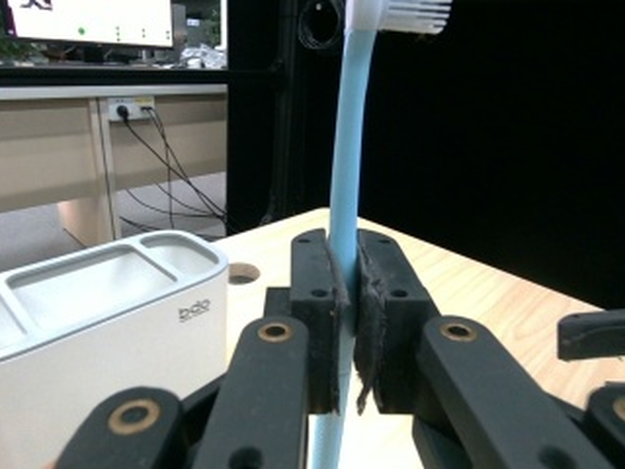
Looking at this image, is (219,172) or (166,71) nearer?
(166,71)

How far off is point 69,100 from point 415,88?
3.578 ft

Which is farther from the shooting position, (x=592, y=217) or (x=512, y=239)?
(x=512, y=239)

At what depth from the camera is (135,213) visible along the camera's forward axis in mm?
2092

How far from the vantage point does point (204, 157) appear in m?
1.807

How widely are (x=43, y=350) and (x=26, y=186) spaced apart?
1444 mm

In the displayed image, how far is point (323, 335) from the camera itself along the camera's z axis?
0.079 metres

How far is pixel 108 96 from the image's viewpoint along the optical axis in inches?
56.37

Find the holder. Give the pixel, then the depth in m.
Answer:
[59,333], 0.189 m

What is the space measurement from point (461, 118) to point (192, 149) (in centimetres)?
110.4

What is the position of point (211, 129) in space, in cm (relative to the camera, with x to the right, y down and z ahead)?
(-42.7, -44.3, 179.3)

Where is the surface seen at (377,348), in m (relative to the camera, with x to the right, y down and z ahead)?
(0.012, 0.022, 0.081)

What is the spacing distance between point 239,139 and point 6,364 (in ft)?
4.371

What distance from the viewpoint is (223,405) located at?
0.179 ft

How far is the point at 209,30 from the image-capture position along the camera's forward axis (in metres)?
4.648

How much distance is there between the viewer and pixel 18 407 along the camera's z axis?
18.5cm

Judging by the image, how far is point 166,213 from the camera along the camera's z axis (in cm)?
213.0

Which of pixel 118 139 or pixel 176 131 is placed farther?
pixel 176 131

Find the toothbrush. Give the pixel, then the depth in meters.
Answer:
(344, 147), 0.092 meters
